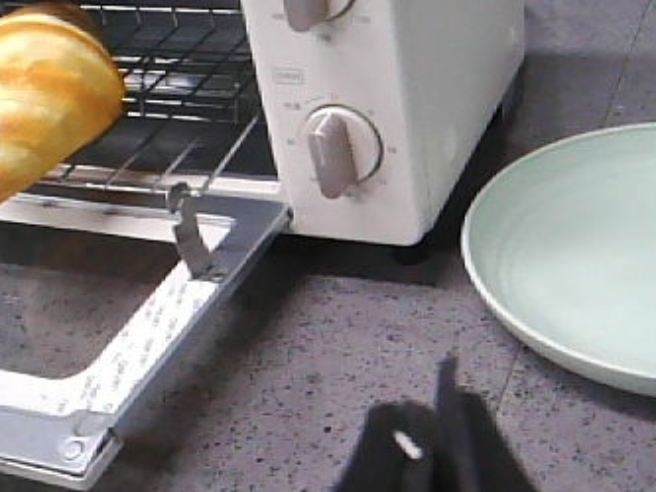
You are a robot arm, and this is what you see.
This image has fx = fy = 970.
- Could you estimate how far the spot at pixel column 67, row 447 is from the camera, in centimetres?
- 33.9cm
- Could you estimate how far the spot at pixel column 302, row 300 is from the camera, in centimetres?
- 45.3cm
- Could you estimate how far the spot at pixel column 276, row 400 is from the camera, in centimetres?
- 40.0cm
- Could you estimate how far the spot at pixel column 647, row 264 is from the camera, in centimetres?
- 42.9cm
